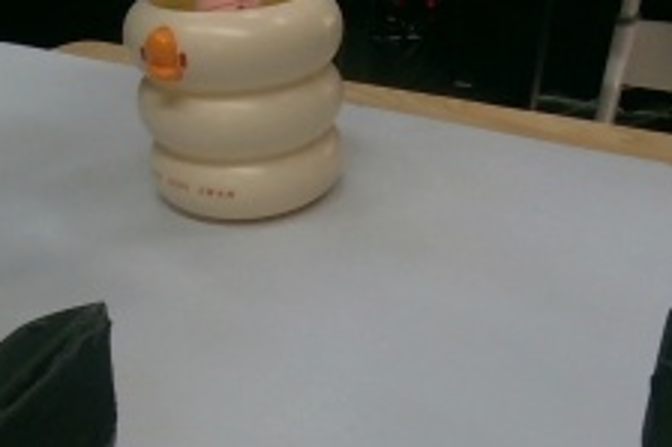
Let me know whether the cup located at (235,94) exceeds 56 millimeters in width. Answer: yes
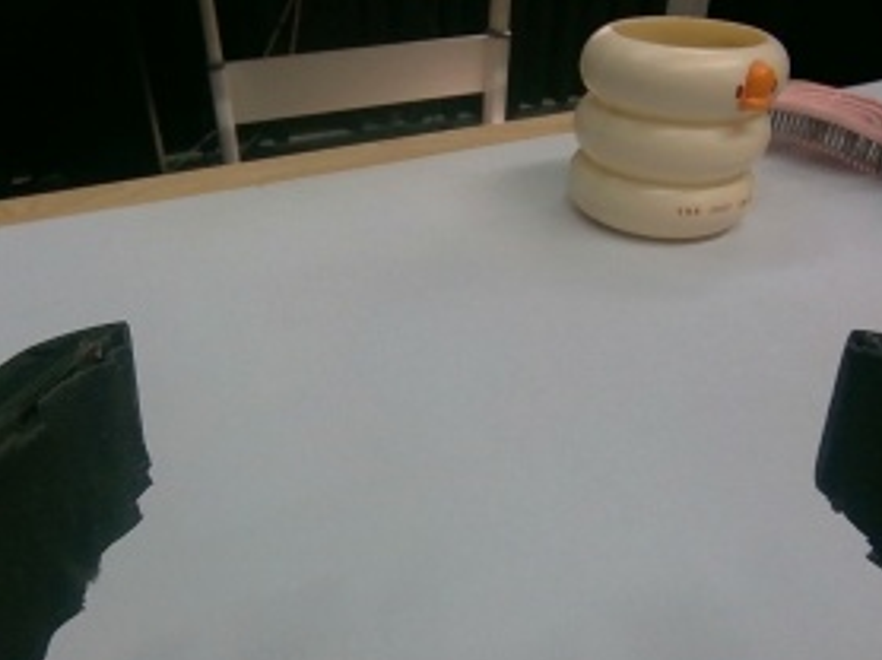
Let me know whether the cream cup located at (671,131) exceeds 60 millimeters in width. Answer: yes
